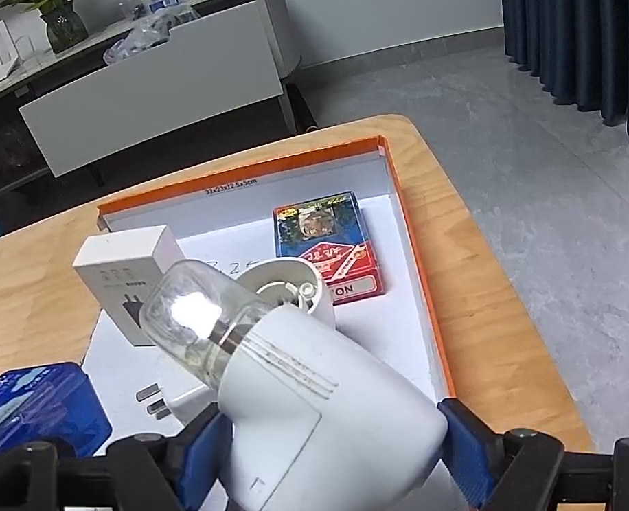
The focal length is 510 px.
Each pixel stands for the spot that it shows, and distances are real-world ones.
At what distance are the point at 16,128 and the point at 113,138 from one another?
0.364m

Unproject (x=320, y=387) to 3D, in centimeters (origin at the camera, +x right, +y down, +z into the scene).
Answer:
(0.1, 2.8, 10.6)

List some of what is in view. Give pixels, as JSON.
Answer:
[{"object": "clear bottle", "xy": [193, 314]}]

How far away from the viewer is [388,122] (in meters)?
0.481

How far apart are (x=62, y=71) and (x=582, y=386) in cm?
129.8

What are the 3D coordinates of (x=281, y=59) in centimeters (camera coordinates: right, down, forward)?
(-8.3, -48.0, 118.7)

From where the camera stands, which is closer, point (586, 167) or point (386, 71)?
point (586, 167)

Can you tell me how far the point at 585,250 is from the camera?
0.831m

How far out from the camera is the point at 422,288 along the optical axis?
0.240 meters

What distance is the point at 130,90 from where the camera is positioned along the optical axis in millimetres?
1081

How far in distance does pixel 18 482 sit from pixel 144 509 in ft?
0.097

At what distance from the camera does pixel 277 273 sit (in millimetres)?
252

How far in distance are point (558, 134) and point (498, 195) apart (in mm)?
306

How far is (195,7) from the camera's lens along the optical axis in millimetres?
1081

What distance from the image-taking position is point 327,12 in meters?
1.494

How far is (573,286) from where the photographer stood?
0.778 metres

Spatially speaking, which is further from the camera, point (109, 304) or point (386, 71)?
point (386, 71)

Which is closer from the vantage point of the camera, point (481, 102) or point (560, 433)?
point (560, 433)
